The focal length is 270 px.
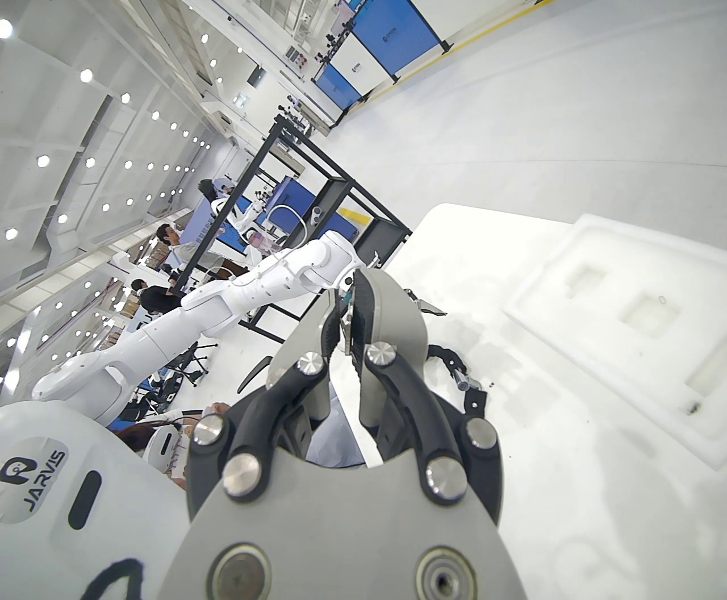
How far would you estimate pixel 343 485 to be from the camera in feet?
0.19

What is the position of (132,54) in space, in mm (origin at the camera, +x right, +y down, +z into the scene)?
(-3404, -3505, 3751)

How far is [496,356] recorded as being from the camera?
1.518 ft

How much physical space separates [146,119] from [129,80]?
983mm

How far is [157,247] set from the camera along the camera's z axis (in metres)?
5.83

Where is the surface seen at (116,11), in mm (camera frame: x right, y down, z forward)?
(-3009, -3436, 2940)

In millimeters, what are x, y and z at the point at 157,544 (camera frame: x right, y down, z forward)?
(-239, 313, 292)

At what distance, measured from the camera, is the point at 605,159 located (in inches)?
43.19

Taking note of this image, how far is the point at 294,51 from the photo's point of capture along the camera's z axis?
4.58 meters

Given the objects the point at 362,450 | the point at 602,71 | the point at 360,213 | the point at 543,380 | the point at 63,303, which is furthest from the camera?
the point at 63,303

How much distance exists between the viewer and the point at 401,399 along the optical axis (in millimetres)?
73

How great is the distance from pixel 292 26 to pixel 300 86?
131.5 cm

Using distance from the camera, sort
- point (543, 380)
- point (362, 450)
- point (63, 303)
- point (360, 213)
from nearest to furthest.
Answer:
point (543, 380)
point (362, 450)
point (360, 213)
point (63, 303)

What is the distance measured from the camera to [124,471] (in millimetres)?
329

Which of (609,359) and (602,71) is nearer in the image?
(609,359)

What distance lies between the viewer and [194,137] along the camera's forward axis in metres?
5.89

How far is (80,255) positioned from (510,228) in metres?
7.57

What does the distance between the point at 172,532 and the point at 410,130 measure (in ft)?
10.97

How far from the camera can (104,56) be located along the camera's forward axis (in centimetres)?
327.2

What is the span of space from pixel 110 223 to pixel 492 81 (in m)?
7.35

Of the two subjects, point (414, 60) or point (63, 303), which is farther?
point (63, 303)

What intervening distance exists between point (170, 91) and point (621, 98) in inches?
274.16

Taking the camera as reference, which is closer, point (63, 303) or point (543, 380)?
point (543, 380)
